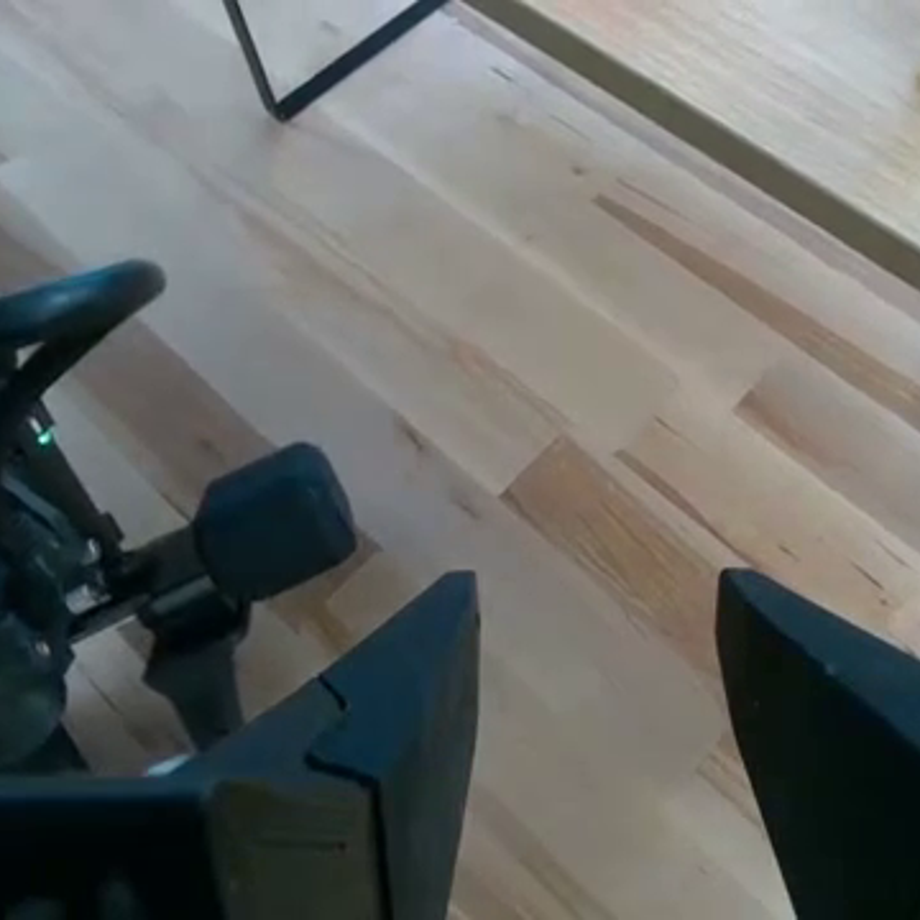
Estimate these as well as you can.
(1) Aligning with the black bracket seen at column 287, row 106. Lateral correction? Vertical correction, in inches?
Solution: 5.3 inches left / 3.0 inches up
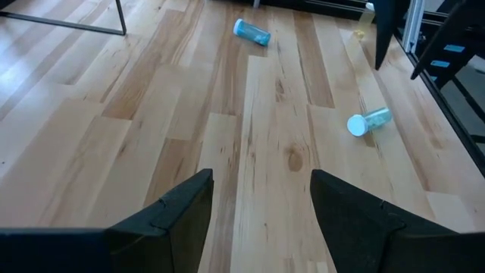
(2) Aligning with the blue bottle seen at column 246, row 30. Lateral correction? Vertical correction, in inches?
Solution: 0.3 inches left / 3.4 inches up
